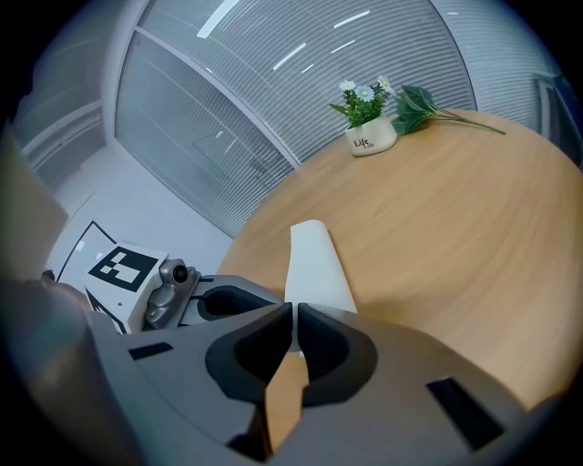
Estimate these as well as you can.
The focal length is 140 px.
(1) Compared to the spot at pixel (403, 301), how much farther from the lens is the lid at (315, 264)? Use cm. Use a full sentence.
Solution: Relative to the spot at pixel (403, 301), the lid at (315, 264) is further back by 5.3 cm.
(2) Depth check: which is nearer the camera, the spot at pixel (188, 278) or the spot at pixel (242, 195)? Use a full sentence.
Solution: From the camera's viewpoint, the closer of the spot at pixel (188, 278) and the spot at pixel (242, 195) is the spot at pixel (188, 278).
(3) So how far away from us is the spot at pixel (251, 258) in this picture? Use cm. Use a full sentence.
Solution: From the lens, the spot at pixel (251, 258) is about 35.8 cm away.
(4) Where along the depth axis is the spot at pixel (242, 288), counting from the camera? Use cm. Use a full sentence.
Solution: The estimated depth of the spot at pixel (242, 288) from the camera is 14.6 cm.
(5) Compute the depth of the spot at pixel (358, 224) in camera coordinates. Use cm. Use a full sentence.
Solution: The spot at pixel (358, 224) lies at roughly 19.4 cm from the camera.
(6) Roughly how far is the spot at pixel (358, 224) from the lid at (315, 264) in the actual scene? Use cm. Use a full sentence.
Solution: The spot at pixel (358, 224) and the lid at (315, 264) are 9.7 cm apart.
